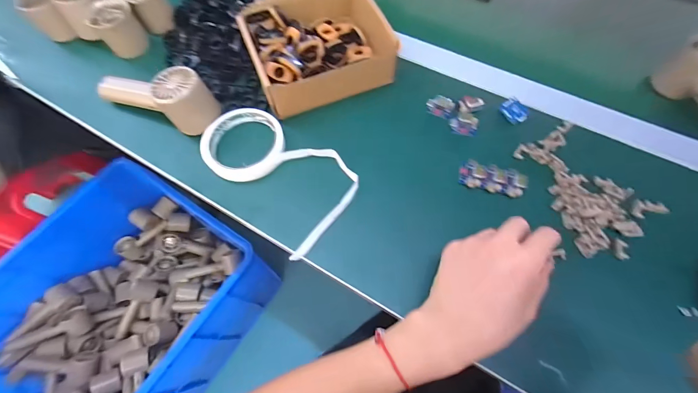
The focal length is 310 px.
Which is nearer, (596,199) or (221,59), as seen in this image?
(596,199)

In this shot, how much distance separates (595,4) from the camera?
0.62 metres

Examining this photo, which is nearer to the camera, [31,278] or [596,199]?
[596,199]

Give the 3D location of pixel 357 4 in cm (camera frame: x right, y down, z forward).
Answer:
(1.2, -26.4, 42.6)

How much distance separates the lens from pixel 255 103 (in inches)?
15.58

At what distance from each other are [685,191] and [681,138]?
0.07 meters

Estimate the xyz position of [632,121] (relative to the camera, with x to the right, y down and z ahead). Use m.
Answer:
(0.378, -0.100, 0.414)

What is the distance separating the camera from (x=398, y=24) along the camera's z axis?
1293mm

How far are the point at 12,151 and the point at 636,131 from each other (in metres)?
1.07

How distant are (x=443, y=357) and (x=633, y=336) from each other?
273 mm

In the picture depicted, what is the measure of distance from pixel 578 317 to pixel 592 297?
4.9 cm

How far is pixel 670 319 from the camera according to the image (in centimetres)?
29.6

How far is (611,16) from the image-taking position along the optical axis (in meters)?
0.58

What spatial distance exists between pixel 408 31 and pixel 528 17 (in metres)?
0.53

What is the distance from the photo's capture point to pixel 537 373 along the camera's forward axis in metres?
0.49

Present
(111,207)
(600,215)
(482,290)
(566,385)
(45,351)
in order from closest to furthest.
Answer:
(482,290) < (600,215) < (566,385) < (45,351) < (111,207)

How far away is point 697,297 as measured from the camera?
28.0cm

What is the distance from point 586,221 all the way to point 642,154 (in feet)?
0.58

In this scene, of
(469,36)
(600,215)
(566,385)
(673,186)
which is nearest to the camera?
(600,215)

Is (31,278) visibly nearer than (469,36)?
Yes

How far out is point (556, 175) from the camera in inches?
13.41

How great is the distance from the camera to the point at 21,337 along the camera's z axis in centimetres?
75.7

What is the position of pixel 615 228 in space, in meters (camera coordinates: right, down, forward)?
(0.266, 0.032, 0.309)
